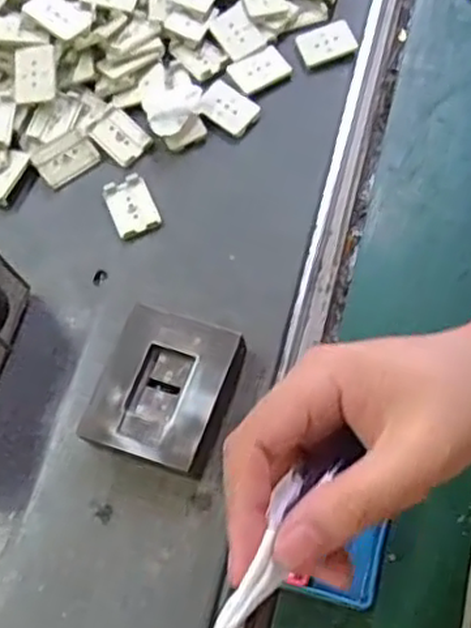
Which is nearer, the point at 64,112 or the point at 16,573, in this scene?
the point at 16,573

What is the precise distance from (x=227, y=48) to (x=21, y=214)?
17.7 cm

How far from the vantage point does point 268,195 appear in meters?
0.485

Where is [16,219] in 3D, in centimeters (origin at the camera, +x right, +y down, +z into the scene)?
(-13.6, -5.9, 48.9)

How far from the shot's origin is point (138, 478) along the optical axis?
421 millimetres

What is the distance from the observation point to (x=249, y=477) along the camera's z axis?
10.00 inches

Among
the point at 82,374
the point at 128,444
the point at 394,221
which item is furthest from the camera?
the point at 394,221

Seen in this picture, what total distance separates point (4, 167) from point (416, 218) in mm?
269

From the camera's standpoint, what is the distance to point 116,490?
0.420m

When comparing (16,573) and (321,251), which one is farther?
(321,251)

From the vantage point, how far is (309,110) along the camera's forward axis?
505mm

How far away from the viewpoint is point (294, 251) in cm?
46.7

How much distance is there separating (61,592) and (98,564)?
0.87 inches

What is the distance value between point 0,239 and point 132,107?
0.120 metres

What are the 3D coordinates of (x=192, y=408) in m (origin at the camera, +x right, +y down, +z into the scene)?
(-0.022, 0.050, 0.406)

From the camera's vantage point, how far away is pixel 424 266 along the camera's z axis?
0.500 metres

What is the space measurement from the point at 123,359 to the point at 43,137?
0.174 metres

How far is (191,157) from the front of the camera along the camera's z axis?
0.496m

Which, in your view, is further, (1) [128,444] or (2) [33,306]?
(2) [33,306]

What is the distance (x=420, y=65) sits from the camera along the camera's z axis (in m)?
0.544

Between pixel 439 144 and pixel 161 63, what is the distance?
19.7 centimetres

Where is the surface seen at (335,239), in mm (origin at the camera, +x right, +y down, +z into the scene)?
(66, -49, 494)

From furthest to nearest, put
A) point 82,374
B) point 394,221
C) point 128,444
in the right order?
point 394,221 → point 82,374 → point 128,444
